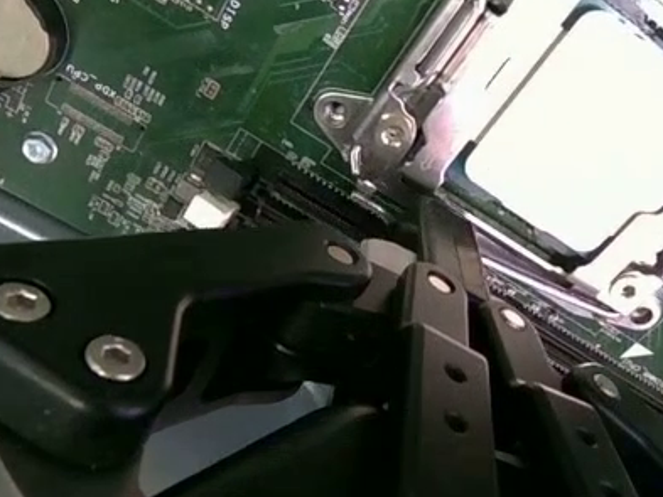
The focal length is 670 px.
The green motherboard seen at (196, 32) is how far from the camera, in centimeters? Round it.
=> The green motherboard seen at (196, 32) sits about 15cm away.
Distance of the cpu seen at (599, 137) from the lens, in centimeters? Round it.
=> The cpu seen at (599, 137) sits about 14cm away.
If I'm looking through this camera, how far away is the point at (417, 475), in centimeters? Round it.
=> I'd estimate 7cm.
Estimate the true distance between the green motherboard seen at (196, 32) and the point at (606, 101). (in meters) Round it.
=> Looks like 0.09m.
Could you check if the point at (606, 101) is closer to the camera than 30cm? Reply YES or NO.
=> YES
